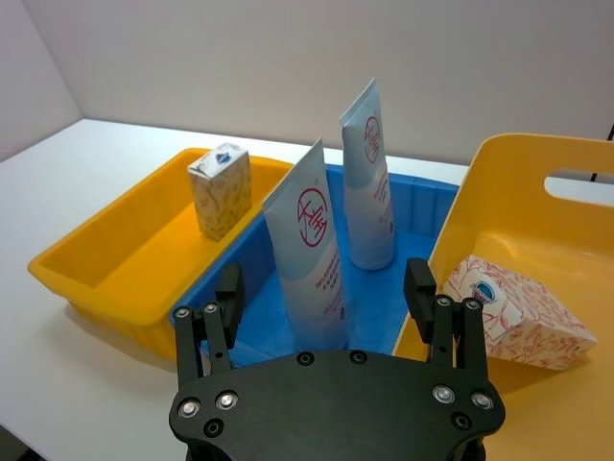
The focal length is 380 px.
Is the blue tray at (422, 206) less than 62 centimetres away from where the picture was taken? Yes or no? Yes.
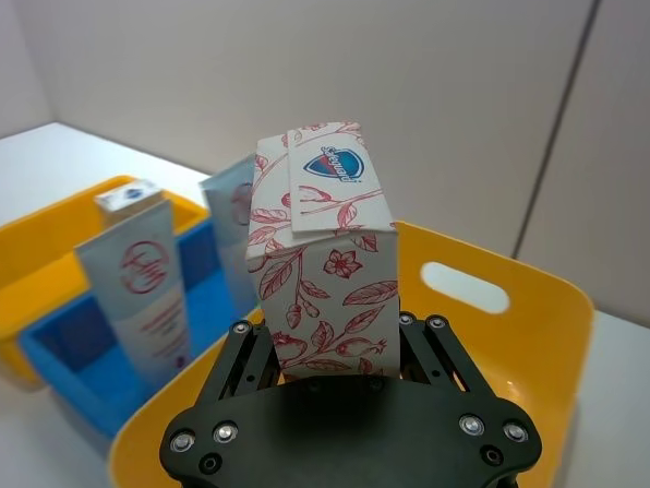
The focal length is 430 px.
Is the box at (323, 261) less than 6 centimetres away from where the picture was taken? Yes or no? No.
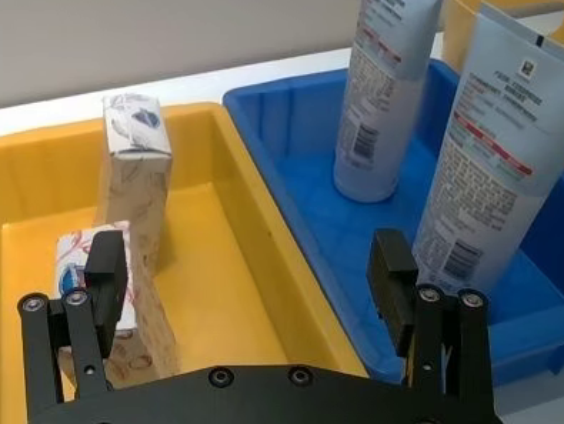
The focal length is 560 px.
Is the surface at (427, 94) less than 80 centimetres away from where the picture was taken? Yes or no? Yes.
